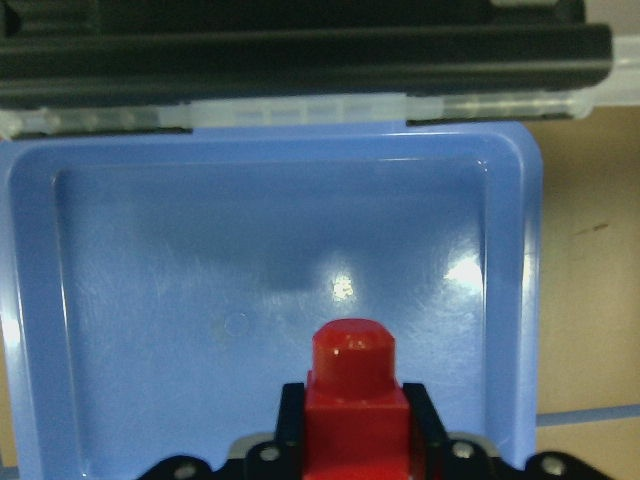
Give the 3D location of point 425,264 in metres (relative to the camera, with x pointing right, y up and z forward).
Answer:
(0.069, -0.017, 0.317)

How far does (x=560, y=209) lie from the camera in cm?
31.8

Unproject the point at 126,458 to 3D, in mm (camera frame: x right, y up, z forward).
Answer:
(-137, -152, 319)

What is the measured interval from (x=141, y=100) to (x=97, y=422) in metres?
0.267

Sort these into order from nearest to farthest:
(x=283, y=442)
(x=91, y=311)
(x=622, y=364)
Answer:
1. (x=283, y=442)
2. (x=91, y=311)
3. (x=622, y=364)

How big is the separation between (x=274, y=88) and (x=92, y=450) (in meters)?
0.302

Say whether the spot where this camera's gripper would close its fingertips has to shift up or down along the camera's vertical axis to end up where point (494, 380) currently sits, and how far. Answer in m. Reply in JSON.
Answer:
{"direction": "down", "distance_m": 0.040}

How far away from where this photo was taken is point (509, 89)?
134 mm

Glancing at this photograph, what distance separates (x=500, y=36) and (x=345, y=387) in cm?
11.1

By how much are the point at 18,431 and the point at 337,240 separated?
23.4 centimetres

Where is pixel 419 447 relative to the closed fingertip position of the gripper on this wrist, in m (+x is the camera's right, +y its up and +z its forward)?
(0.014, 0.002, -0.034)

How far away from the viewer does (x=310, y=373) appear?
158mm

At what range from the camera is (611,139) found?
31.5cm

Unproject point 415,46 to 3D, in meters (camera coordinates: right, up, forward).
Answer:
(0.025, 0.054, 0.129)

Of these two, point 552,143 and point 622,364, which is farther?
point 622,364

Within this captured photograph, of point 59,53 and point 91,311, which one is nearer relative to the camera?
point 59,53

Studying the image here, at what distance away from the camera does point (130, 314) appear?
0.308m

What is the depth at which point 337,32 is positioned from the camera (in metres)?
0.130

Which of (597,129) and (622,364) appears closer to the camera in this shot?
(597,129)

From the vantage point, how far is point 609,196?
319mm

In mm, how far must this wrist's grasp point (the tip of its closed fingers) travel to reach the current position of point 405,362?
172

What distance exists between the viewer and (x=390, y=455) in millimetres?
136

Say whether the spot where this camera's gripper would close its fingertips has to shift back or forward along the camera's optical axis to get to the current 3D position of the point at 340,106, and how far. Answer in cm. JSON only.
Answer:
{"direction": "back", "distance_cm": 2.3}

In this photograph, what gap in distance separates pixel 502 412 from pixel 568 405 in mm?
58

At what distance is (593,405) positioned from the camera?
1.102 feet

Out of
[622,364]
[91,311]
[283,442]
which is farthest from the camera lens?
[622,364]

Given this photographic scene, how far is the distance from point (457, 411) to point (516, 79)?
0.264 m
